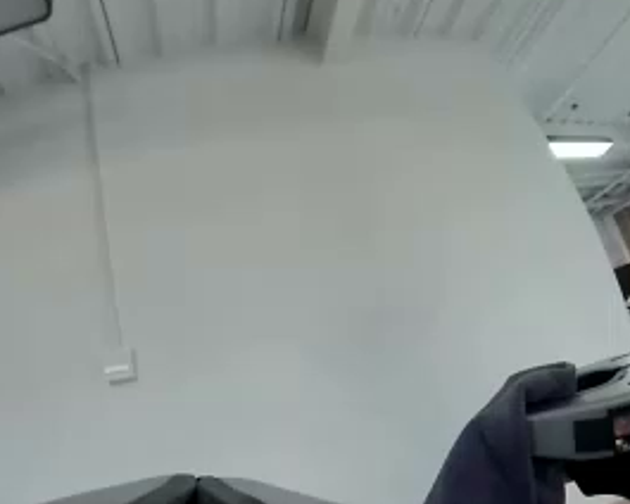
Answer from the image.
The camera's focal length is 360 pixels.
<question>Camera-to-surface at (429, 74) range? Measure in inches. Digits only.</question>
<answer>65.7</answer>
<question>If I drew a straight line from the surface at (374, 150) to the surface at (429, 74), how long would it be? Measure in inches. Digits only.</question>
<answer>24.7</answer>
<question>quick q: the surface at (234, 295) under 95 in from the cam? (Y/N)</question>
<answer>Y</answer>
